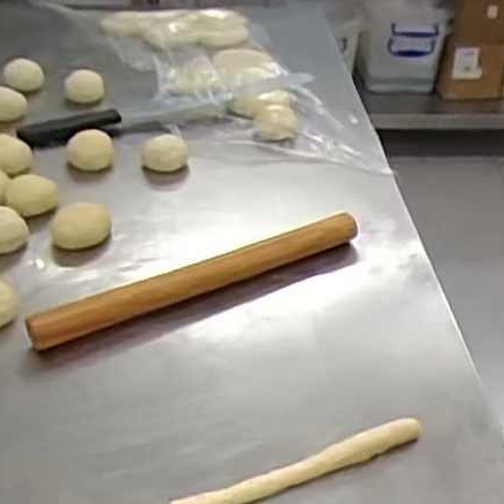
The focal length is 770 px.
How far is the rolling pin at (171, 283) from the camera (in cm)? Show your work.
Opposite edges: (27, 335), (357, 226)
Physical size ≈ 29.4 cm
Size in the image = sqrt((357 - 27)^2 + (335 - 226)^2) = 348 px
Depth = focal length * physical size / size in the image = 770 * 29.4 / 348 = 65.1 cm
